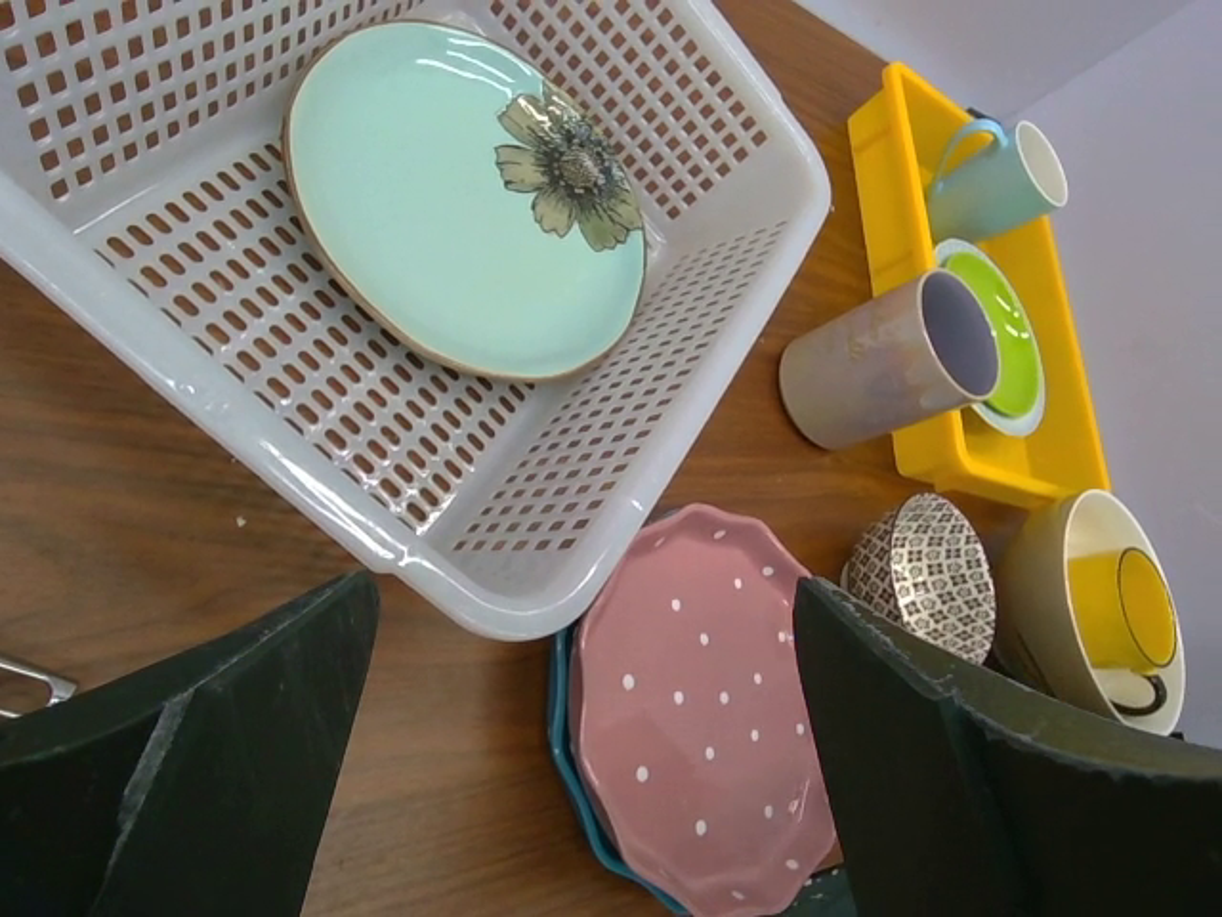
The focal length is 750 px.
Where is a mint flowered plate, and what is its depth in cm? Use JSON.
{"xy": [468, 205], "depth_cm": 39.1}
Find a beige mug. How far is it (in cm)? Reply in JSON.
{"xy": [905, 358], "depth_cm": 43.5}
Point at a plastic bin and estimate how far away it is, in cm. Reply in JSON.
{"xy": [499, 495], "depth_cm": 34.3}
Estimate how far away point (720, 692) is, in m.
0.382
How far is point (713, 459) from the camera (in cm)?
46.3
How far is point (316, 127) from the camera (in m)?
0.340
